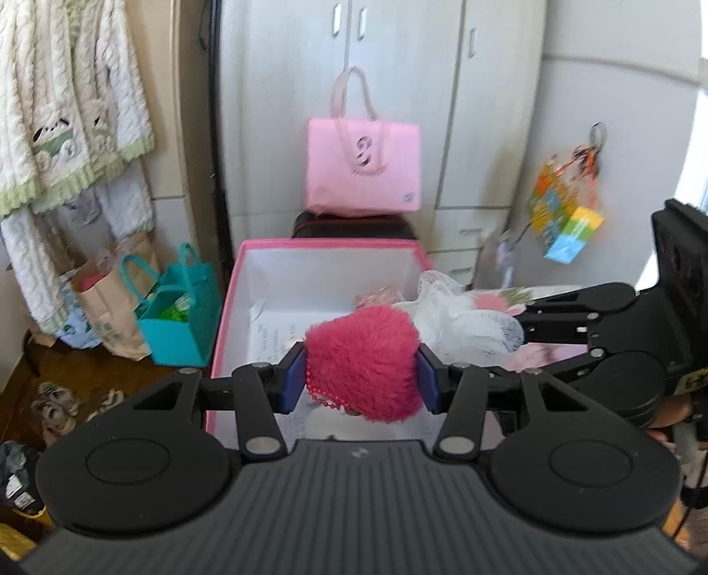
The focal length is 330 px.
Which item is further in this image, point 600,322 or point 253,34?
point 253,34

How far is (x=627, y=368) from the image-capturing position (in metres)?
0.114

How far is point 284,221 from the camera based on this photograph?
1035mm

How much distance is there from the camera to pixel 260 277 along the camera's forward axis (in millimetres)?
376

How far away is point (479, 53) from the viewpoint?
830 millimetres

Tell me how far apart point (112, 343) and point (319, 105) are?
0.975 meters

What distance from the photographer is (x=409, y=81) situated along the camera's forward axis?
85.5 centimetres

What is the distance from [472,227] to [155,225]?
3.927 feet

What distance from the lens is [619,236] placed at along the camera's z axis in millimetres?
687

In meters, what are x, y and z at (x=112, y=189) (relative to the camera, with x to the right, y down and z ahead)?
(-0.768, -0.264, 0.805)

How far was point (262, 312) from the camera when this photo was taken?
0.404 m

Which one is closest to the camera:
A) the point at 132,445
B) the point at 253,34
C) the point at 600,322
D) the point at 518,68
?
the point at 132,445

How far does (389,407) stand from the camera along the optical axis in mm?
131

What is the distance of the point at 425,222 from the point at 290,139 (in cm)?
55.6

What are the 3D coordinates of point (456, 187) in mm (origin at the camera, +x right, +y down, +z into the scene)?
(352, -301, 1104)

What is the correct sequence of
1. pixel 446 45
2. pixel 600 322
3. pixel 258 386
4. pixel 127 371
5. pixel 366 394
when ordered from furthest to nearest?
pixel 127 371
pixel 446 45
pixel 600 322
pixel 366 394
pixel 258 386

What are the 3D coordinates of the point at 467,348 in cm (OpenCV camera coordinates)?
(6.2, 4.2, 17.5)

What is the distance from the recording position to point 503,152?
3.478 ft

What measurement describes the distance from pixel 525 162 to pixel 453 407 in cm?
128.2

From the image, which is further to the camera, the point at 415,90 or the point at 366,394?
the point at 415,90

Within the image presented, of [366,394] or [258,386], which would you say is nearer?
[258,386]

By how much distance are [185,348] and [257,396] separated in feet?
2.888
